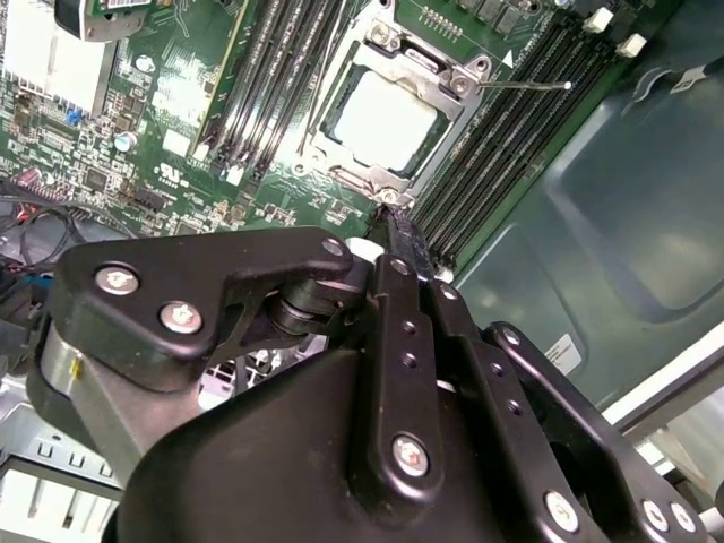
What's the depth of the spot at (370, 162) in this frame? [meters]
0.245
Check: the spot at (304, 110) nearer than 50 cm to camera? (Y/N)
Y
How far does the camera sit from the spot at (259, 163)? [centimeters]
25.1
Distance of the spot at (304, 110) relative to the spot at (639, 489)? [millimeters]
213
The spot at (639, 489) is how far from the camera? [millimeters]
85
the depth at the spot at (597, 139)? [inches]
8.9
